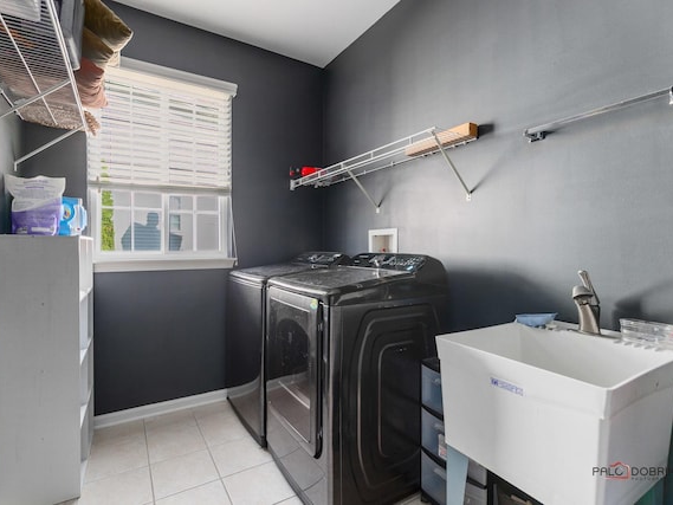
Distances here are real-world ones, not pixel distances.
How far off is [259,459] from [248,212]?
1.76 m

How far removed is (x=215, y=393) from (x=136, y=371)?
1.98ft

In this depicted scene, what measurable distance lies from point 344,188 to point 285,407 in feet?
5.78

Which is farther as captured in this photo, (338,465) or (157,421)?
(157,421)

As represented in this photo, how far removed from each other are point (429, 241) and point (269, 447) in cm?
155

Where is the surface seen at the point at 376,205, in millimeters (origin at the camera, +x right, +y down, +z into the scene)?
(293, -348, 2487)

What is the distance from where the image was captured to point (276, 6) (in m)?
2.28

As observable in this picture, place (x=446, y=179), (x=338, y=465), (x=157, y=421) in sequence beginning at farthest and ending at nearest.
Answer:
(x=157, y=421), (x=446, y=179), (x=338, y=465)

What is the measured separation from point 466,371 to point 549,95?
123 cm

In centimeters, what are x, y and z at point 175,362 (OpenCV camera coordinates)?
(-121, 82, 249)

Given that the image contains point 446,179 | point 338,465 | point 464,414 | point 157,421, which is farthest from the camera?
point 157,421

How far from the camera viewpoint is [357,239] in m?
2.68

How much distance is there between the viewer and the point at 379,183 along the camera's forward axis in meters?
2.48

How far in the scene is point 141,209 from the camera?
2432 mm

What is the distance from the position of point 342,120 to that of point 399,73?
0.69 meters

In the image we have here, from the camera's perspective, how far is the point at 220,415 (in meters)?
2.42

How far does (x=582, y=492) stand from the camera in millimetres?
839

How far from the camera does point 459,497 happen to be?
4.01 feet

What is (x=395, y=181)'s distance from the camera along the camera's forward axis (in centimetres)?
233

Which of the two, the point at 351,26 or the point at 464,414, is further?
the point at 351,26

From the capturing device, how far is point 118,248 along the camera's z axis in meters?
2.38

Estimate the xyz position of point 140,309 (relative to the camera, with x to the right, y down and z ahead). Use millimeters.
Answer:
(-1404, 405, 2369)

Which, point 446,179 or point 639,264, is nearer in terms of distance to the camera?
point 639,264
